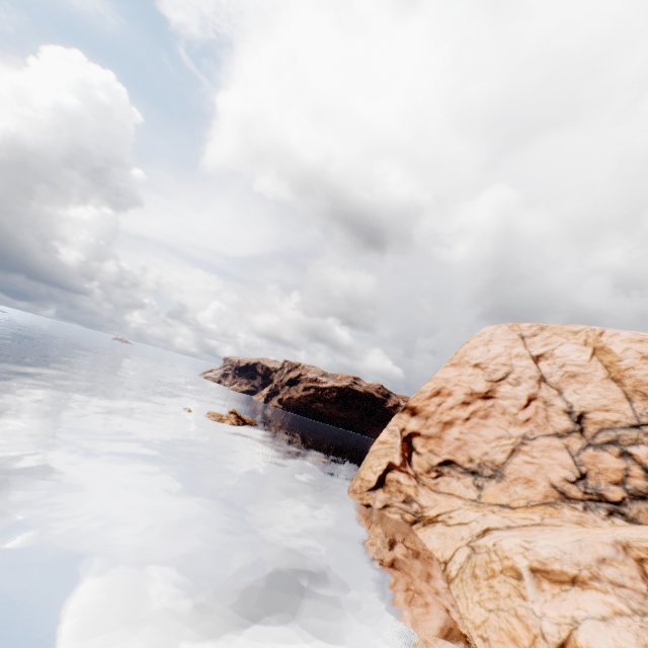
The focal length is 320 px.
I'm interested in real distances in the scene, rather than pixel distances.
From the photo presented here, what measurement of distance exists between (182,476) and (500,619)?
23.5 metres

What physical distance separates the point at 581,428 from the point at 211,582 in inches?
1521

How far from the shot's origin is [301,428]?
71938 millimetres

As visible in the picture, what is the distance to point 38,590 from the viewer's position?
1241 centimetres

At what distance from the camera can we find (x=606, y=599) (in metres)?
14.8

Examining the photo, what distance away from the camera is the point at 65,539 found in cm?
1564

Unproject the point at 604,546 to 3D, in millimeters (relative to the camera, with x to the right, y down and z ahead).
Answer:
(14918, 11800, 17203)

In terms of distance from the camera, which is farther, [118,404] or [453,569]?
[118,404]

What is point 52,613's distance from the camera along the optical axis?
1165 centimetres

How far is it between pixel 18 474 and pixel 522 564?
30.4 metres

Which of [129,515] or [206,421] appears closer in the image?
[129,515]

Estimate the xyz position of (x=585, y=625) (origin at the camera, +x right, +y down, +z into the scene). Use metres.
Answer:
(11.32, 13.03, 14.02)

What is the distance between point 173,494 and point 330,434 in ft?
181

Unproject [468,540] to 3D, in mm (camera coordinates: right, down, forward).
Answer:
(11028, 16523, 24766)

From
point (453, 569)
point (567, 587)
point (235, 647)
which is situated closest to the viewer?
point (235, 647)

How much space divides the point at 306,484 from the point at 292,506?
278 inches

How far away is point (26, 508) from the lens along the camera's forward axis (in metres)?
17.1

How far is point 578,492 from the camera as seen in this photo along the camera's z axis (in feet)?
102

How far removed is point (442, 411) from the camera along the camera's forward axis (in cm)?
4369

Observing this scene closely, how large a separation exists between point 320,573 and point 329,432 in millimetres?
60871

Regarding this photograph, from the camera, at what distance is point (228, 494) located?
26.1 meters

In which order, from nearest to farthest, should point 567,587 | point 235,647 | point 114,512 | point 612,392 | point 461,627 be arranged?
point 235,647
point 567,587
point 461,627
point 114,512
point 612,392

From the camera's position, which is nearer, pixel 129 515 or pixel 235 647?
pixel 235 647
